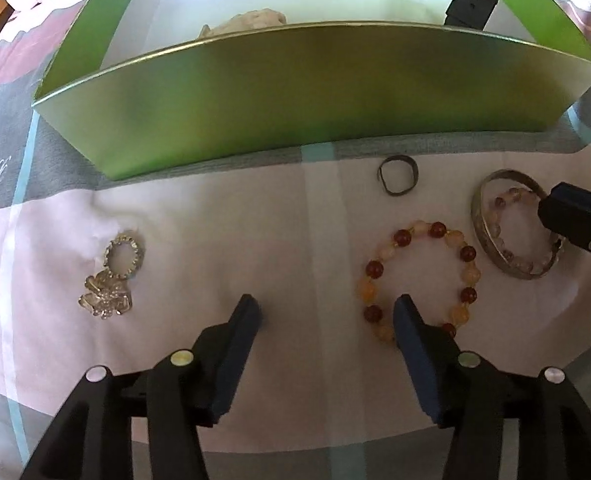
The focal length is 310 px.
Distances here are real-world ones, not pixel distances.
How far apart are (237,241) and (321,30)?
3.59 inches

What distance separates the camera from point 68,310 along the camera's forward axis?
0.413 ft

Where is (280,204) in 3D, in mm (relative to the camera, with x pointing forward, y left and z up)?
(137, 7, 16)

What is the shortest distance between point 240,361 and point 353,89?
0.11 meters

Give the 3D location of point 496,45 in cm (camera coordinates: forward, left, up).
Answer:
(8.0, -7.5, 7.4)

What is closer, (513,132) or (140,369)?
(140,369)

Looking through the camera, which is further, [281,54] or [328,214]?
[328,214]

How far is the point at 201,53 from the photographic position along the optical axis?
0.08 meters

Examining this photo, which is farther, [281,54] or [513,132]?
[513,132]

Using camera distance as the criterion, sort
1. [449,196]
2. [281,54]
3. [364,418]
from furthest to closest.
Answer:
[449,196]
[364,418]
[281,54]

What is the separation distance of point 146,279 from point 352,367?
0.10 metres

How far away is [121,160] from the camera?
0.13m

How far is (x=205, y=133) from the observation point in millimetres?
122

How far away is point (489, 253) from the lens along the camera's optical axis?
12.7cm

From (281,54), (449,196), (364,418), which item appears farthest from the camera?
(449,196)

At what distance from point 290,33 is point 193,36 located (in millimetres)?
141

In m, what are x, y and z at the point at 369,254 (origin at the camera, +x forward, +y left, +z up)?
(0.130, -0.032, -0.006)

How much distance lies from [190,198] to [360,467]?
146 millimetres

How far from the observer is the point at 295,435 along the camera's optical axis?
111mm

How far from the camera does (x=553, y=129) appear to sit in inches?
5.76

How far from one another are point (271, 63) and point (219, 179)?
6.6cm

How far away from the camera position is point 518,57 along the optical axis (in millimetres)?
84

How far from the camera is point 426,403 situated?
0.232ft
